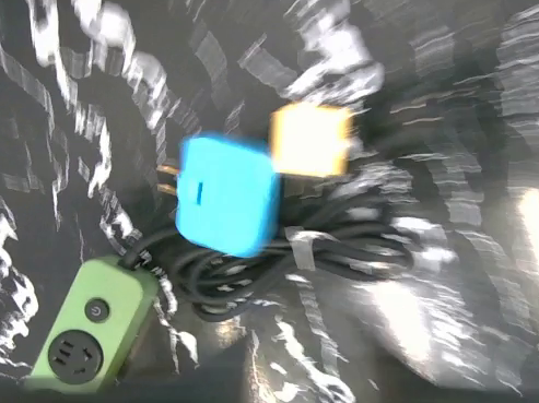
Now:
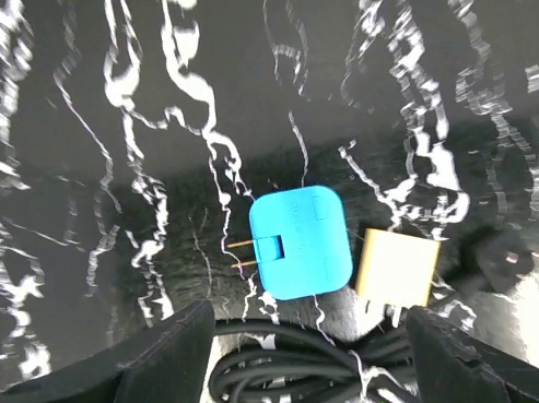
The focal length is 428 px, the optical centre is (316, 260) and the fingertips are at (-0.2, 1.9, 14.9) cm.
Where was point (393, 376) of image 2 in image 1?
[334, 237]
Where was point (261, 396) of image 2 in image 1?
[219, 285]
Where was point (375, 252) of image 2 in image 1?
[285, 128]
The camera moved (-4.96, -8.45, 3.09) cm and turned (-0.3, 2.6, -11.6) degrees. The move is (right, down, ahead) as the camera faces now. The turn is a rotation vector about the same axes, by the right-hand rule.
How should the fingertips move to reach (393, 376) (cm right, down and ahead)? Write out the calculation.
In image 1: (334, 237)
Lens distortion: small
With the camera's turn undone = (334, 237) rotated by (0.3, -2.6, 11.6) degrees = (319, 237)
Disparity in y = 237 - 376 = -139 px
Pixels from centre = 237 - 260 = -23 px
Depth = (focal length × move down - pixels from centre × move ahead) / disparity = (428 × (-8.45) - (-23) × 3.09) / (-139) = (-3616.6 - (-71.07)) / (-139) = -3545.53 / (-139) = 25.5 cm
Right of the camera = (x - centre x) × depth / focal length = (393 - 316) × 25.5 / 428 = 4.6 cm
Down from the camera = (y - centre y) × depth / focal length = (376 - 260) × 25.5 / 428 = 6.9 cm
From the fingertips = (right, down, depth) - fingertips = (4.6, 6.9, 25.5) - (-0.2, 1.9, 14.9) = (4.8, 5.0, 10.6) cm
Between the fingers? no
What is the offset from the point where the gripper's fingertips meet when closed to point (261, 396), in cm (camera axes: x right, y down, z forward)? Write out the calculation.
In image 1: (219, 285)
Lens distortion: small
With the camera's turn undone = (219, 285) rotated by (0.3, -2.6, 11.6) degrees = (196, 261)
Disparity in y = 261 - 396 = -135 px
Pixels from centre = 261 - 260 = 1 px
Depth = (focal length × move down - pixels from centre × move ahead) / disparity = (428 × (-8.45) - 1 × 3.09) / (-135) = (-3616.6 - 3.09) / (-135) = -3619.69 / (-135) = 26.8 cm
Right of the camera = (x - centre x) × depth / focal length = (261 - 316) × 26.8 / 428 = -3.4 cm
Down from the camera = (y - centre y) × depth / focal length = (396 - 260) × 26.8 / 428 = 8.5 cm
From the fingertips = (right, down, depth) - fingertips = (-3.4, 8.5, 26.8) - (-0.2, 1.9, 14.9) = (-3.2, 6.6, 11.9) cm
Between the fingers? no
